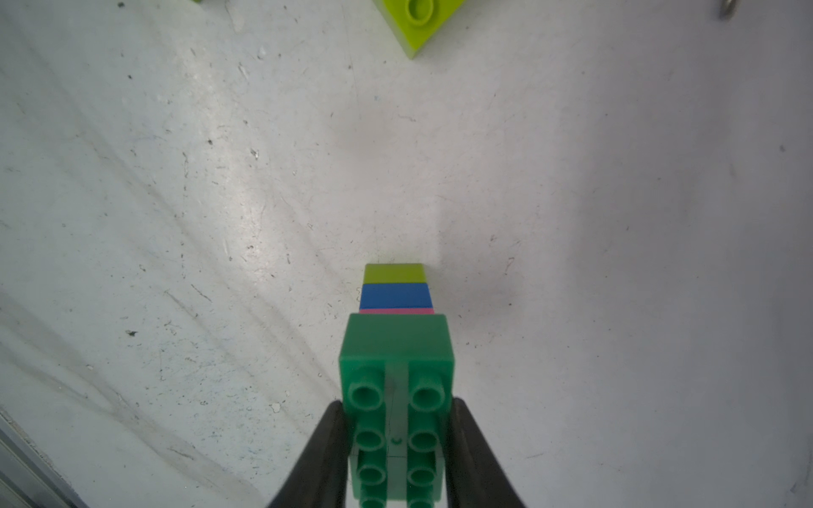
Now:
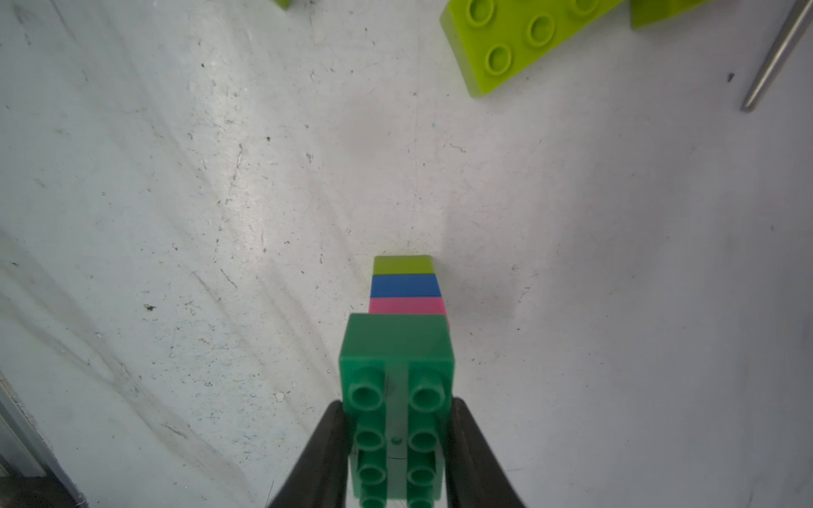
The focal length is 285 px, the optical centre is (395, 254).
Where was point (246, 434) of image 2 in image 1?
[251, 449]
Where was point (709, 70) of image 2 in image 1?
out of view
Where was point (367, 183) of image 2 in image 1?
[319, 172]
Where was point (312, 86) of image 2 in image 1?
[243, 78]
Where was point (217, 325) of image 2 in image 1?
[200, 342]
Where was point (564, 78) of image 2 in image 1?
[508, 20]
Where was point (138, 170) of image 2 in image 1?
[91, 196]
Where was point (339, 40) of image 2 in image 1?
[260, 23]
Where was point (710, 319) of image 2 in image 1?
[726, 263]
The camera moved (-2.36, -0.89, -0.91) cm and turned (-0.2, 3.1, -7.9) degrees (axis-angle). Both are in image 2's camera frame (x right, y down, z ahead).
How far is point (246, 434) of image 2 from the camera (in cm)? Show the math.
Match in image 1: (251, 449)
Lens distortion: small, but non-square pixels can throw off triangulation
Depth ≈ 21.4 cm
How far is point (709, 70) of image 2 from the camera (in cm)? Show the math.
Match in image 1: out of view, so can't triangulate
Depth ≈ 12.3 cm
